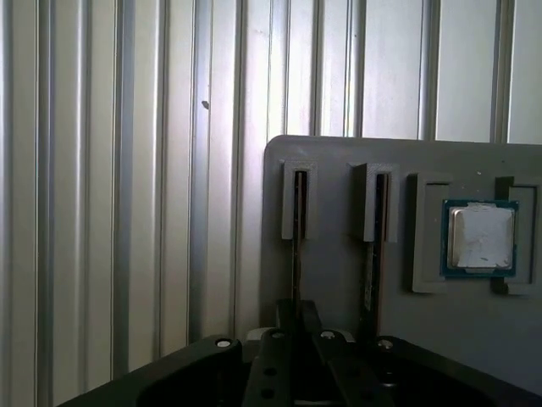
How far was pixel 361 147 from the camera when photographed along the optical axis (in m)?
0.167

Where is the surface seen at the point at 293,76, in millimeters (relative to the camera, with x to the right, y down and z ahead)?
(11, -68, 173)

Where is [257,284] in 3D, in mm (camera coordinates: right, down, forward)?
(-8, 40, 175)

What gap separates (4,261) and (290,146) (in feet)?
0.525

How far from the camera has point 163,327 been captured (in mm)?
176

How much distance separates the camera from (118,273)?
0.573 ft

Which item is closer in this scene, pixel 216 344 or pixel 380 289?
pixel 216 344

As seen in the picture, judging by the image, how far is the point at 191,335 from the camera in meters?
0.177

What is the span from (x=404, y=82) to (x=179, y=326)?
6.87 inches

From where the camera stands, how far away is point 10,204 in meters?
0.172

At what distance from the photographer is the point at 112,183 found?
173 mm

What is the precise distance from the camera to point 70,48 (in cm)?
17.0

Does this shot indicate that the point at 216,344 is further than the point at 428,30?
No

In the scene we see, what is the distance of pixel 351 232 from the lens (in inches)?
6.60

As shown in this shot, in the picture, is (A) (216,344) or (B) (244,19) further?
(B) (244,19)

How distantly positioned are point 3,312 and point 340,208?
0.183 meters

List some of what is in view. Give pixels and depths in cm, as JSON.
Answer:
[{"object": "grey holder plate", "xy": [339, 153], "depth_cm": 16.7}, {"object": "nested processor", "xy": [480, 238], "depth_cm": 15.8}, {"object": "ram", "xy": [295, 264], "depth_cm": 15.5}]

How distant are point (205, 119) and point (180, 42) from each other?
42mm
